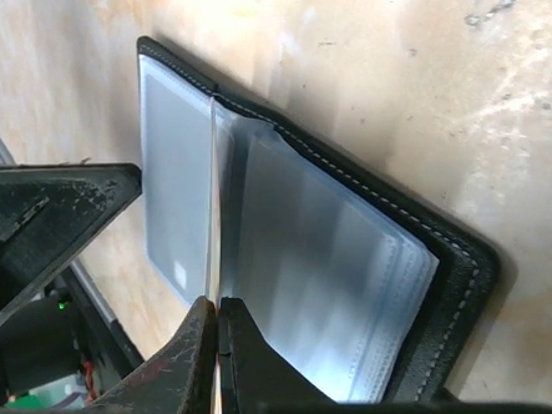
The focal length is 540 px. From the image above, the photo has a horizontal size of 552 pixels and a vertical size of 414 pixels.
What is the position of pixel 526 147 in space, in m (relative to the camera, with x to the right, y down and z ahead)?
(0.045, -0.011, 0.102)

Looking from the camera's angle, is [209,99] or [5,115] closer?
[209,99]

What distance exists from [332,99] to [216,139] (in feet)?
0.154

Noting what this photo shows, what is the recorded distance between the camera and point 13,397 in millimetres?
352

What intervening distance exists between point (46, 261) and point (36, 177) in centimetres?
3.3

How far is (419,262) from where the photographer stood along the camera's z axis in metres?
0.120

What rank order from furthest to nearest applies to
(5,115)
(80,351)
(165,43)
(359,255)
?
(5,115), (80,351), (165,43), (359,255)

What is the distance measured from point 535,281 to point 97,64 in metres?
0.232

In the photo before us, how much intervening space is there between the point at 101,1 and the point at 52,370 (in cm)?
25.3

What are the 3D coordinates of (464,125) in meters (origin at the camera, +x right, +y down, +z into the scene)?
(0.037, -0.016, 0.111)

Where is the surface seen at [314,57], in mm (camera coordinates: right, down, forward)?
(10, -38, 141)

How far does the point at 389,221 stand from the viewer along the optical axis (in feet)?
0.409

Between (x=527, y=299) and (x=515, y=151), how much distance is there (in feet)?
0.095

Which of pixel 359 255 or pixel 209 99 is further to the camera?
pixel 209 99

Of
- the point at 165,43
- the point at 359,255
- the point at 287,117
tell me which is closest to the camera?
the point at 359,255

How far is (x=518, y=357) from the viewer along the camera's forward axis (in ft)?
0.367

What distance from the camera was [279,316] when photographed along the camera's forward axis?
16.6 cm

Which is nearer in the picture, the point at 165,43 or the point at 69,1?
the point at 165,43

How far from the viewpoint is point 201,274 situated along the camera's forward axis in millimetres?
199

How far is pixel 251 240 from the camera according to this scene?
0.559 ft

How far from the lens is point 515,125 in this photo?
0.336 feet

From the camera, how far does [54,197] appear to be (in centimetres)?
20.6

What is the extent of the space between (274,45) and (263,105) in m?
0.018
